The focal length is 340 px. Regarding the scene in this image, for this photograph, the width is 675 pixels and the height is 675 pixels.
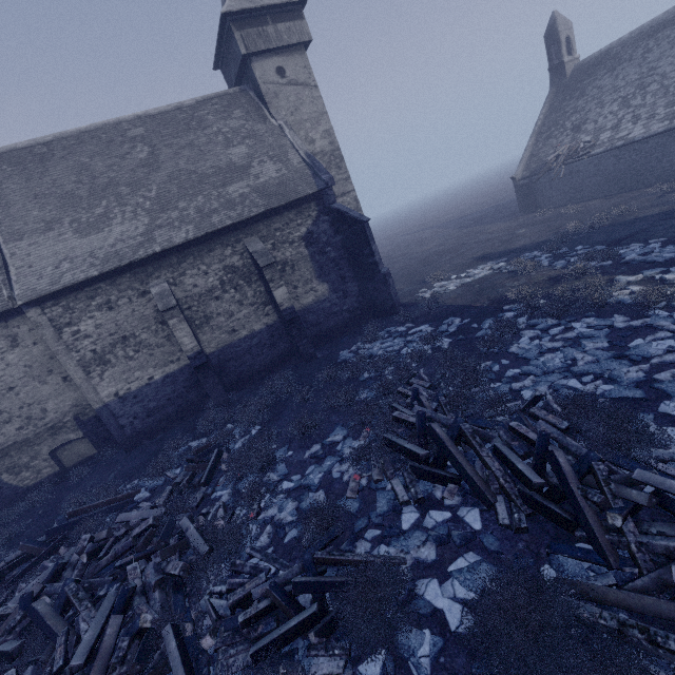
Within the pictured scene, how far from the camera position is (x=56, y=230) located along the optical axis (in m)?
13.4

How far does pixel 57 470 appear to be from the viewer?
14023 mm

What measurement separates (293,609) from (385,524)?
6.48 feet

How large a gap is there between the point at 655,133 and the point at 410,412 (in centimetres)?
2402

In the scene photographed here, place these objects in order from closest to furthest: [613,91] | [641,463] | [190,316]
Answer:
[641,463] < [190,316] < [613,91]

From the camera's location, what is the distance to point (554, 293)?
38.2ft

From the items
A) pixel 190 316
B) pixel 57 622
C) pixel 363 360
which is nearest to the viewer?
pixel 57 622

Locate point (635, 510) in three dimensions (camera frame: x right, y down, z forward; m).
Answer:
(3.98, 2.32, 4.50)

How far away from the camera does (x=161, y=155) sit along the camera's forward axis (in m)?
15.3

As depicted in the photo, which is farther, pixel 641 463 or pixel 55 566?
pixel 55 566

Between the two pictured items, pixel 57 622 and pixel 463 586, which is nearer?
pixel 463 586

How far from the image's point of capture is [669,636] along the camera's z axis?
3.14m

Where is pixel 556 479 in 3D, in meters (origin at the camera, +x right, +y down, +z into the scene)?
(3.40, 2.21, 5.25)

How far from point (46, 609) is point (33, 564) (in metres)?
2.81

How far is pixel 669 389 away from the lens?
6.24m

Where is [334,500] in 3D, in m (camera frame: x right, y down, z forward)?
(-0.05, 3.18, 6.58)

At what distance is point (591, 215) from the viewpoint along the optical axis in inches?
778

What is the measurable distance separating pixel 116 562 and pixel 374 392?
25.1 ft

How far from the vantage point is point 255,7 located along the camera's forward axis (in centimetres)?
1540

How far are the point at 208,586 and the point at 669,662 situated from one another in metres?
6.40

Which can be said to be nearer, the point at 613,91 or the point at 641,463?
the point at 641,463

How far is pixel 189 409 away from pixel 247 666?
38.3 ft

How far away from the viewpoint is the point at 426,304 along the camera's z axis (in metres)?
16.1
